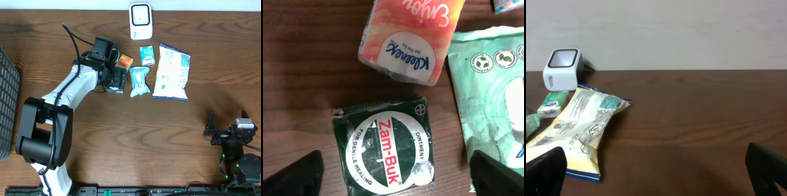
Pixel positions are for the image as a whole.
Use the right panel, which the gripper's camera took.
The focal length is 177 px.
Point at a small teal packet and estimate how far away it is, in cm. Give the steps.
Position in the image: (553, 103)
Endpoints: (544, 118), (561, 91)
Size in pixels = √((561 − 544)² + (118 − 91)²) = 32 px
True size ≈ 7.2 cm
Distance = focal length × true size / size in pixels = 177 × 7.2 / 32 = 39.8 cm
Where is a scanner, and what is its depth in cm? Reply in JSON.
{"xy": [562, 68], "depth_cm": 46.4}
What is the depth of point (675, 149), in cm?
31.1
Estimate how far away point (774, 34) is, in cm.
55.3
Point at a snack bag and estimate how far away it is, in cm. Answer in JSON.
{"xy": [573, 130], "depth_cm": 29.3}
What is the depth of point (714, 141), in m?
0.326
